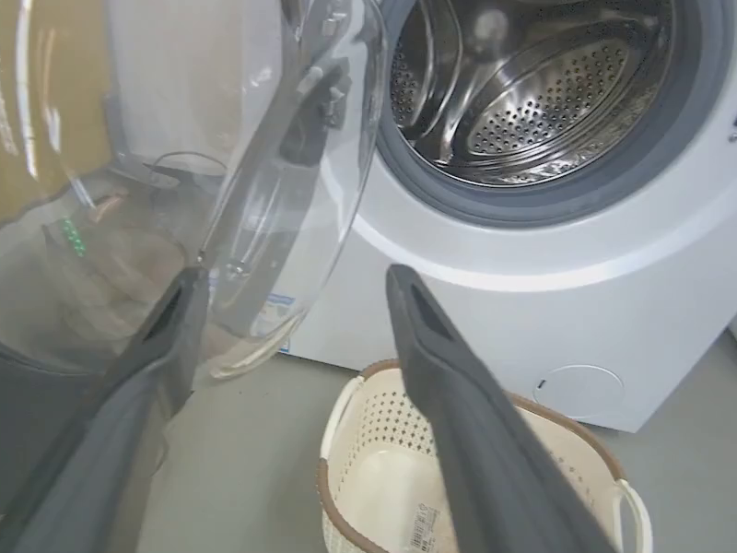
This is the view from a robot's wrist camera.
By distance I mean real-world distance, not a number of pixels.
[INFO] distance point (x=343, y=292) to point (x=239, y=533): 326 mm
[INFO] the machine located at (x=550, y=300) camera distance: 596 mm
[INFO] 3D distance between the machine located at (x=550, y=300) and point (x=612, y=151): 189 mm
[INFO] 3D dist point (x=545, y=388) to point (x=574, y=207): 283 mm
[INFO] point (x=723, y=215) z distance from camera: 503 mm
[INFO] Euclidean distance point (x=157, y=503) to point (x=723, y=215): 725 mm
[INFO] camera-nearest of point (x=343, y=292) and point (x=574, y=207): point (x=574, y=207)
